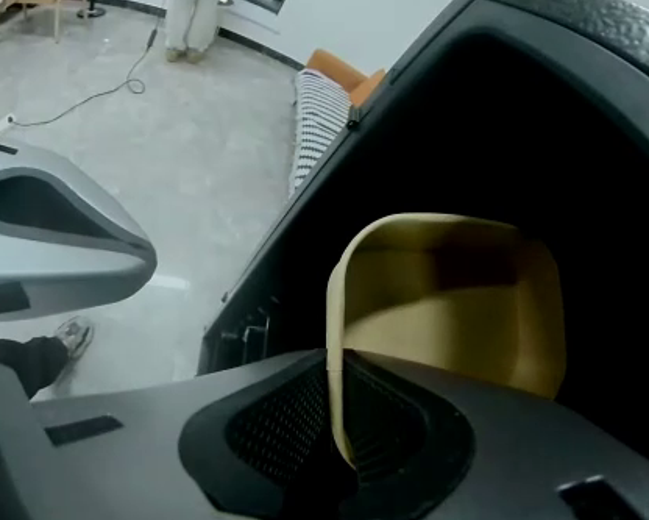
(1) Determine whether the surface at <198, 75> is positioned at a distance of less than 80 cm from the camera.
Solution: No.
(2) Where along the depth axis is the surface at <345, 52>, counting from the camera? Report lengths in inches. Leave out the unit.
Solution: 69.6
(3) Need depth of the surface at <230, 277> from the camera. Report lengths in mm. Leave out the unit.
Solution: 981
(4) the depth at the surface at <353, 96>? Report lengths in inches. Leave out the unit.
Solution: 58.0
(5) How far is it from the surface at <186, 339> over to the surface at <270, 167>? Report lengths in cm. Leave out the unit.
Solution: 101.8
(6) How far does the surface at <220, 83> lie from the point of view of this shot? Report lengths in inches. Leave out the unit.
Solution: 54.8
